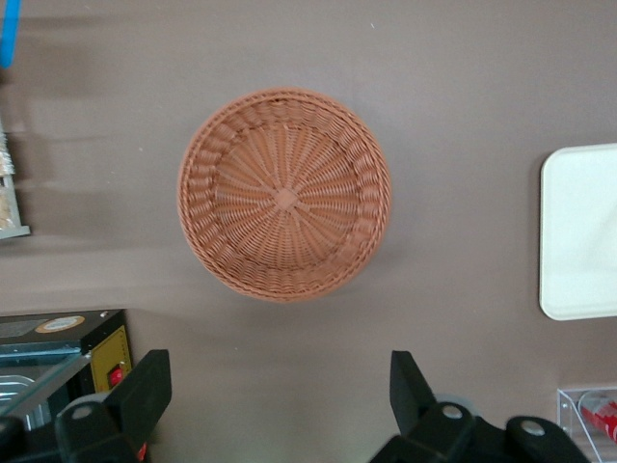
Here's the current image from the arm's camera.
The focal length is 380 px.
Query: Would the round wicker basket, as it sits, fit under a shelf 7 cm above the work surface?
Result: Yes.
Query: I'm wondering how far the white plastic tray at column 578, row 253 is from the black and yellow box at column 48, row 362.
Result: 77.1 cm.
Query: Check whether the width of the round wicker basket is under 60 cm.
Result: Yes.
